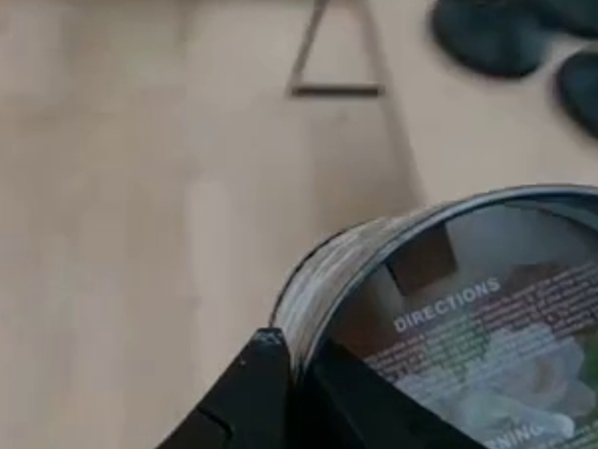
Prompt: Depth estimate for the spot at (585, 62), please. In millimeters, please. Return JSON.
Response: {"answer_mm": 372}

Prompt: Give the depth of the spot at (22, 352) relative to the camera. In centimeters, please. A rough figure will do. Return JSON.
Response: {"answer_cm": 37}

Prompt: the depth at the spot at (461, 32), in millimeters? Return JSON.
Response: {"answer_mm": 366}

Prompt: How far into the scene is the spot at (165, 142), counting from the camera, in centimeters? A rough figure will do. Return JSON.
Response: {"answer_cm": 48}

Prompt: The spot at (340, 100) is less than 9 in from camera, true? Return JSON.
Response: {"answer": false}

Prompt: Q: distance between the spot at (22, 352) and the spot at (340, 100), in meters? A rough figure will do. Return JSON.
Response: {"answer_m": 0.32}

